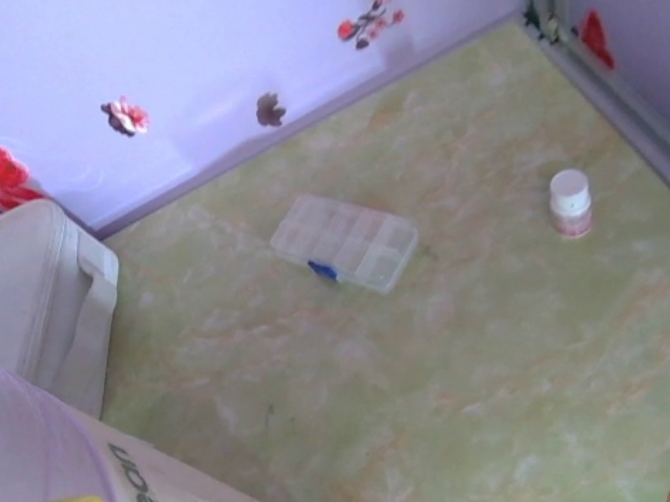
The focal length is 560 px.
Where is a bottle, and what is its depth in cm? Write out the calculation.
Location: (572, 205)
Opposite edges: (550, 204), (590, 202)
Apparent size = sqrt((590 - 550)**2 + (204 - 202)**2) = 40 px
Physical size ~ 2.8 cm
Distance = focal length * physical size / apparent size = 560 * 2.8 / 40 = 39.2 cm
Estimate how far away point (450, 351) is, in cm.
42.1
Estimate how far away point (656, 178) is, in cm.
43.1
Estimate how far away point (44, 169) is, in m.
0.572
